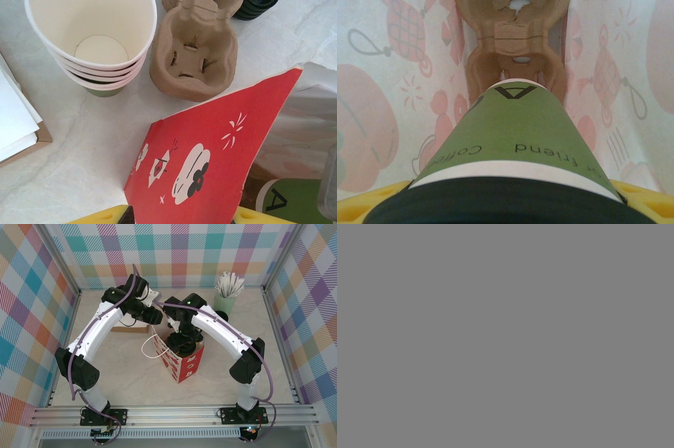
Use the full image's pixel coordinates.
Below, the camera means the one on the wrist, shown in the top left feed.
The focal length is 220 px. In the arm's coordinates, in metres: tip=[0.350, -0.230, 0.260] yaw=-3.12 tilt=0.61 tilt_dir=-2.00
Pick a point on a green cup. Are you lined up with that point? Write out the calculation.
Green cup: pixel (288, 201)
Going straight down, the gripper lands at: (127, 172)
Error right in the picture ~ 0.127 m
Error up in the picture ~ -0.017 m
Picture right, in the arm's axes = (cos(yaw), sin(yaw)) = (cos(-3.12), sin(-3.12)) = (-1.000, -0.022)
Picture up, in the arm's axes = (-sin(yaw), cos(yaw)) = (0.022, -1.000)
Move = error right * picture right + error up * picture up = 0.127 * (-1.000, -0.022) + (-0.017) * (0.022, -1.000) = (-0.127, 0.014) m
Target = tip + move = (0.350, -0.230) + (-0.127, 0.014) = (0.223, -0.216) m
Distance to move = sqrt((-0.127)**2 + 0.014**2) = 0.128 m
Lined up (within 0.02 m)? 0.128 >= 0.02, so no
